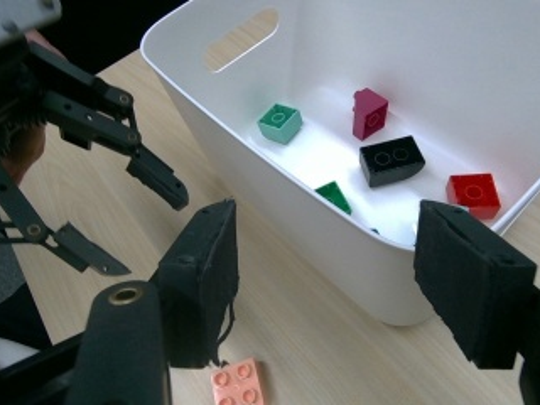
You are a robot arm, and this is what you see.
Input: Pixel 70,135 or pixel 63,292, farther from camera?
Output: Pixel 63,292.
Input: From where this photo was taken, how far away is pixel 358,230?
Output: ~0.146m.
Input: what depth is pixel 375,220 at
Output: ~0.304m.
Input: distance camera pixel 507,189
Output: ~0.283m.
